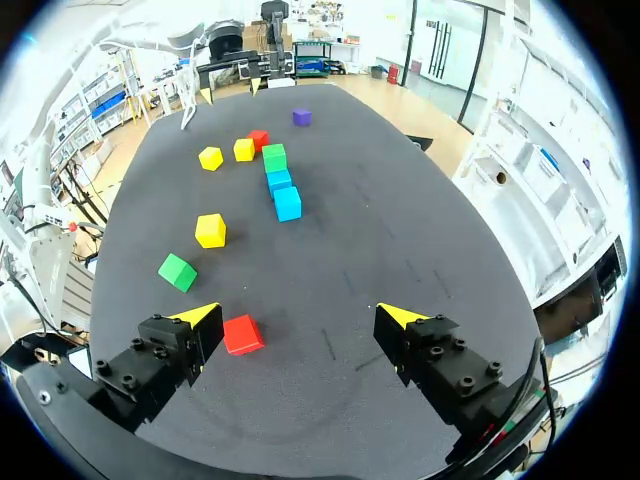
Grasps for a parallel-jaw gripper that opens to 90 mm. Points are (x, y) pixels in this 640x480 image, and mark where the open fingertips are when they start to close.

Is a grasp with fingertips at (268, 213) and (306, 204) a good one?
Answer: Yes

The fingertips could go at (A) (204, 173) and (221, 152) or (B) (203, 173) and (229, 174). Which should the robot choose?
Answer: A

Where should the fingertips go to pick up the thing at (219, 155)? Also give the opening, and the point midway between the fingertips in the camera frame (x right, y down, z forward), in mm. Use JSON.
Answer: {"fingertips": [[199, 166], [225, 157]], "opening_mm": 52, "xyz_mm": [-172, -130, 345]}

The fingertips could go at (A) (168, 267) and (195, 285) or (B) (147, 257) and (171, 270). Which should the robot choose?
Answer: A

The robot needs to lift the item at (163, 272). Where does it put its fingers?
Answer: [[162, 300], [199, 252]]

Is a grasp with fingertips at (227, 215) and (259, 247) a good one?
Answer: No

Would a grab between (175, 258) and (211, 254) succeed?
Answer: No

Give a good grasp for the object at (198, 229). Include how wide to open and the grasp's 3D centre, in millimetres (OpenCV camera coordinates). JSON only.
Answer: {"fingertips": [[187, 239], [240, 242]], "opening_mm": 77, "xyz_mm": [-118, 11, 248]}

